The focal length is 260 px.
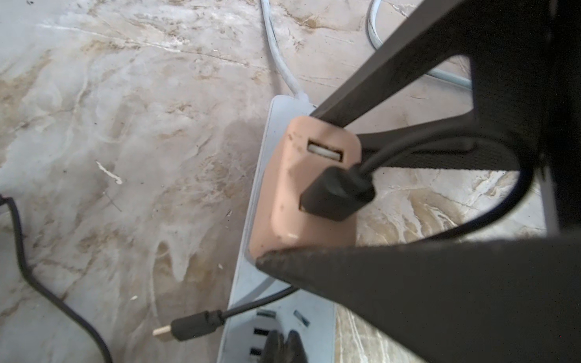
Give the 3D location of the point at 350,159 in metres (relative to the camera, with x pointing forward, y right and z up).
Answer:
(0.079, 0.018, 0.006)

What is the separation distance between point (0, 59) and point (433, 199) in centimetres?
28.3

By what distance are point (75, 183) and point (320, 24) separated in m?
0.234

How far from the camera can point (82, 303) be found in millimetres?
109

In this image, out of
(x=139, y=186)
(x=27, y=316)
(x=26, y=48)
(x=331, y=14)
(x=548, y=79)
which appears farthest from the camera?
(x=331, y=14)

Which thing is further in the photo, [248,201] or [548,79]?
[248,201]

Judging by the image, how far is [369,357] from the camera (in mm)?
131

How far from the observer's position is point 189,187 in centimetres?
14.6

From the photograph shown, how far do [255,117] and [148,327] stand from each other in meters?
0.129

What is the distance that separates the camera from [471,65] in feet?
0.211

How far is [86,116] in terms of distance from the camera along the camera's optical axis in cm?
15.0

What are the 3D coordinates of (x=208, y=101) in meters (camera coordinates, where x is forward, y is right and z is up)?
(0.178, -0.055, 0.049)

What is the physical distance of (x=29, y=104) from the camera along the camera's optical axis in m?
0.143

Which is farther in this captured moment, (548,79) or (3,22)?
(3,22)

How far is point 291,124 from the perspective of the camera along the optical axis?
7.7 cm

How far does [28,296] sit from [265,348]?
10.3 cm

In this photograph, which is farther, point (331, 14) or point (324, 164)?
point (331, 14)

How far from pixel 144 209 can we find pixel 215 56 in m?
0.121

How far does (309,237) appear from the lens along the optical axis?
0.220ft

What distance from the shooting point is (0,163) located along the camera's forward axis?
0.126m

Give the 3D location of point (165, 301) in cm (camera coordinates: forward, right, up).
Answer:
(11.8, -5.7, -5.2)

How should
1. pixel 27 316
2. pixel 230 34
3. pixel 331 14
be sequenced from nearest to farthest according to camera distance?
pixel 27 316 < pixel 230 34 < pixel 331 14
